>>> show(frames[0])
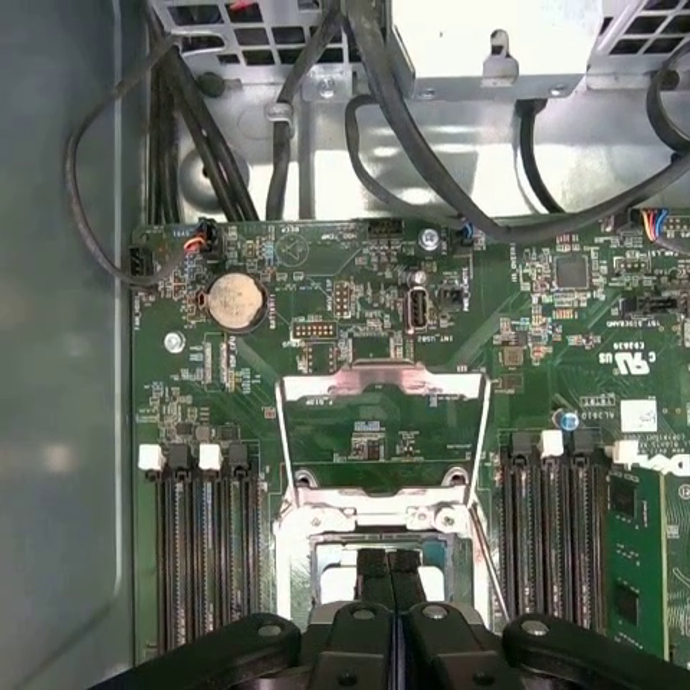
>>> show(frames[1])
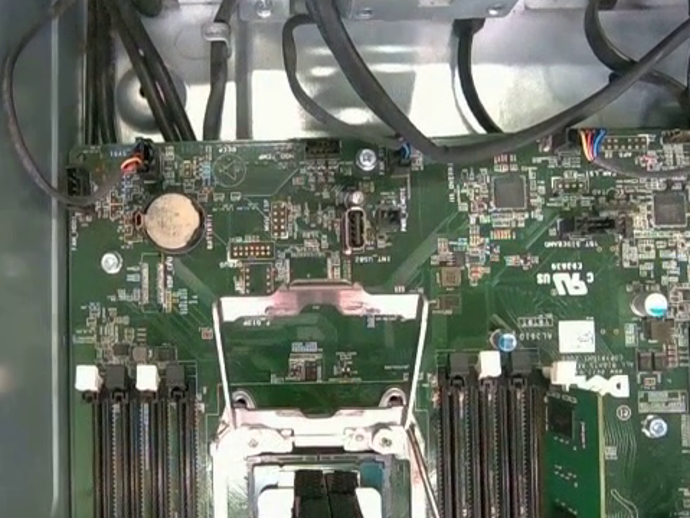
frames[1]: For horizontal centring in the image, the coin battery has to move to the right.
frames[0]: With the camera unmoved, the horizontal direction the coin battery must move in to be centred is right.
